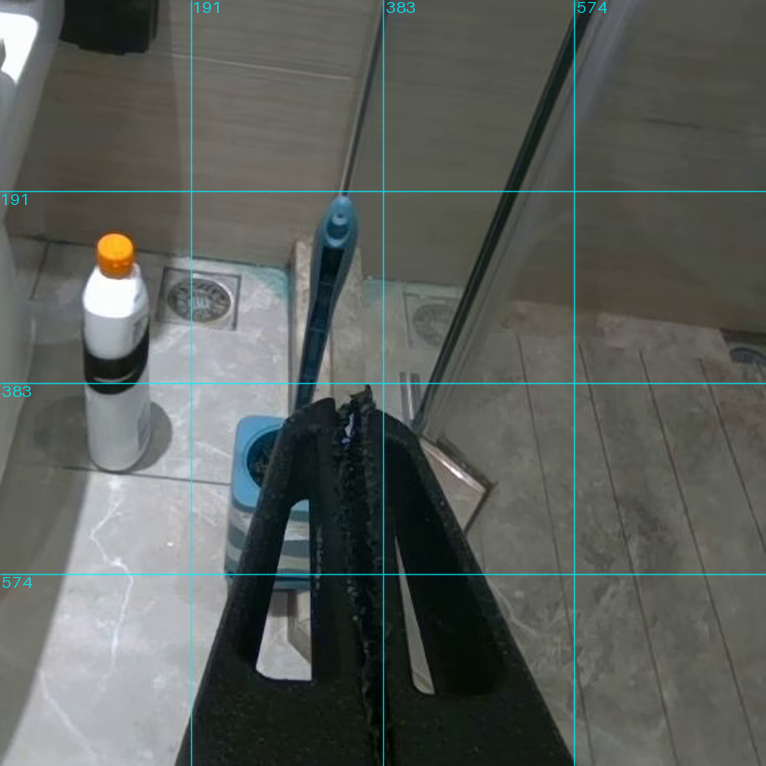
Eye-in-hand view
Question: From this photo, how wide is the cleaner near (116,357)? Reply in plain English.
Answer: The true width of the cleaner near (116,357) is 6.3 centimeters.

